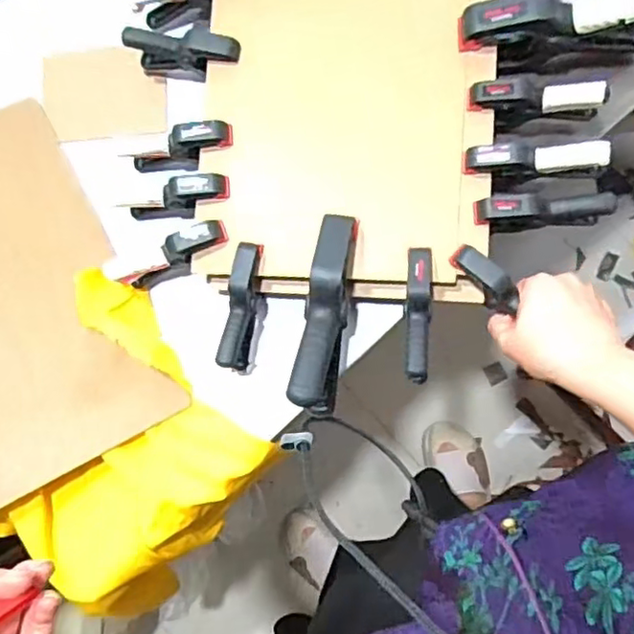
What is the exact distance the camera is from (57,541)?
0.626 m

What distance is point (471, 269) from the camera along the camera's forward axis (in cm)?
53.4

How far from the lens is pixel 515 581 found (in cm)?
33.9

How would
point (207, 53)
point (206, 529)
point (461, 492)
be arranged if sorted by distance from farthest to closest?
point (461, 492) > point (206, 529) > point (207, 53)

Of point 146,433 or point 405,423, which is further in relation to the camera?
point 405,423

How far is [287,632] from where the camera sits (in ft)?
3.910

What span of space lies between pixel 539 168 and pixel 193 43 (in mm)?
330

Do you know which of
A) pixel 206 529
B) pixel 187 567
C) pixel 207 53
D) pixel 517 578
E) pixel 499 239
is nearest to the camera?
pixel 517 578

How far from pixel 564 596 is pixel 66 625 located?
113.4 cm

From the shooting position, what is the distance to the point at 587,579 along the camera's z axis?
0.958 feet

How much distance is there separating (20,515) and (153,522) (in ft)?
0.416

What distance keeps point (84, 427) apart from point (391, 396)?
804mm

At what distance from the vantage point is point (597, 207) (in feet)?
1.726

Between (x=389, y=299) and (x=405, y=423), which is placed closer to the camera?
(x=389, y=299)

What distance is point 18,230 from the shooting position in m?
0.631

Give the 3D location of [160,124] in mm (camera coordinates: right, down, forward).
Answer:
(-163, -200, 670)

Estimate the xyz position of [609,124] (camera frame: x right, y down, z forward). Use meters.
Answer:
(0.277, -0.182, 0.610)

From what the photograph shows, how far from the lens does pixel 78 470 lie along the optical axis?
61.6 centimetres

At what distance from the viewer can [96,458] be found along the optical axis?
24.14 inches

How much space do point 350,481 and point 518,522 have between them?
3.339 feet

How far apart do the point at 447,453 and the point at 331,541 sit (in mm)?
296

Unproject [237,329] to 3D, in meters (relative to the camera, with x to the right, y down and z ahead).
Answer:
(-0.071, 0.012, 0.575)

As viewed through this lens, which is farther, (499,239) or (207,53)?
(499,239)
